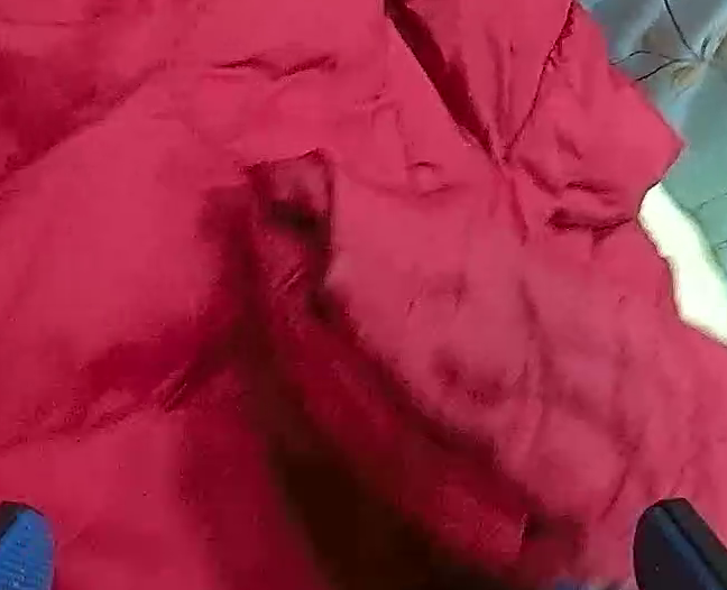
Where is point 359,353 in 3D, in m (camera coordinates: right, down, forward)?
(-0.001, 0.014, 0.160)

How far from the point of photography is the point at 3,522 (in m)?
0.094

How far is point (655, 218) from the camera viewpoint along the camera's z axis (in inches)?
19.03

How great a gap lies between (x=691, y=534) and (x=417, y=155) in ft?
0.610

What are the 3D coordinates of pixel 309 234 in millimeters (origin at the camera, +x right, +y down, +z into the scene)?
(-12, -14, 155)

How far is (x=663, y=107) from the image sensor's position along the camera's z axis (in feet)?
1.404

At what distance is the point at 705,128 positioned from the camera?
17.35 inches

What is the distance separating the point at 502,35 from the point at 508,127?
43 millimetres

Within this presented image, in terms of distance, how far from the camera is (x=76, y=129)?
140 mm

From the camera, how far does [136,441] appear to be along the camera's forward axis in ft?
0.472

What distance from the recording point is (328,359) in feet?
0.535

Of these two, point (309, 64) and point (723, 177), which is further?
point (723, 177)

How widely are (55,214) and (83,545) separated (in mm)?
70

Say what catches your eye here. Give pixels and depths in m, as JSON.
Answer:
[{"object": "jacket", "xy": [18, 111], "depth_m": 0.125}]

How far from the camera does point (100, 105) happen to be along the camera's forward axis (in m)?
0.145

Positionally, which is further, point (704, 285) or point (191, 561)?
point (704, 285)

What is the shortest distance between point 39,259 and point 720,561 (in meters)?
0.133

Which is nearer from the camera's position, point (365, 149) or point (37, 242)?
point (37, 242)
